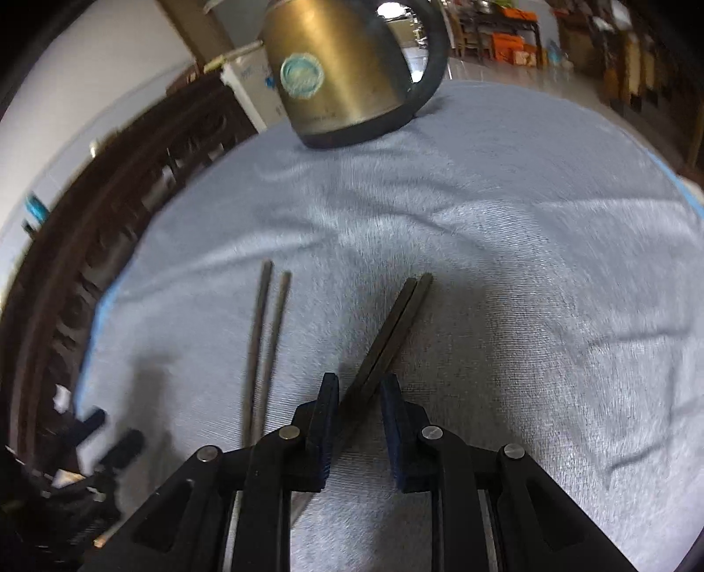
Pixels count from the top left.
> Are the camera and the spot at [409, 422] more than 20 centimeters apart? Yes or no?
no
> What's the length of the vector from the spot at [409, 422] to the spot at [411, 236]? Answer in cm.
11.0 centimeters
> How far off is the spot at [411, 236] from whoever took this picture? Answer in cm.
15.8 centimeters
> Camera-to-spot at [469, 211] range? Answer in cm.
15.4 centimeters
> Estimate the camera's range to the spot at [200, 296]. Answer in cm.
19.9 centimeters
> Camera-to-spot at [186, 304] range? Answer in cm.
20.2 centimeters
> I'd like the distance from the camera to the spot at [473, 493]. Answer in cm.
5.2 centimeters
